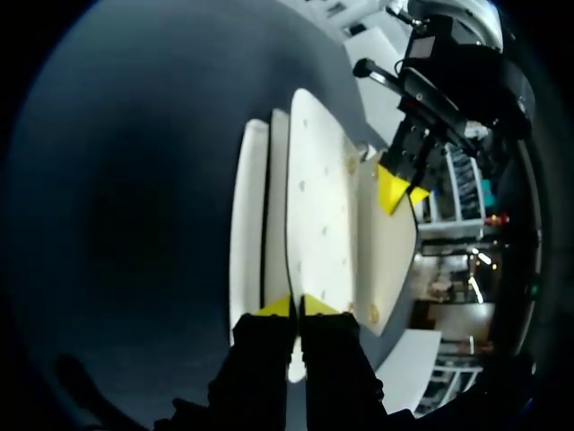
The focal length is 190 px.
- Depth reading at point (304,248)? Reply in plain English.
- Relative to the camera, point (304,248) sits at a depth of 0.121 m.
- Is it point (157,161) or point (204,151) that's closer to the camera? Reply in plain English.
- Of point (157,161) and point (204,151), nearest the camera position is point (157,161).
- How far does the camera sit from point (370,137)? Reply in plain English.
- The camera depth at point (370,137) is 0.361 m.
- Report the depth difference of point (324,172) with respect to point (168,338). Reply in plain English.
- The front-to-back separation from point (168,338) back to point (324,172) is 0.057 m.
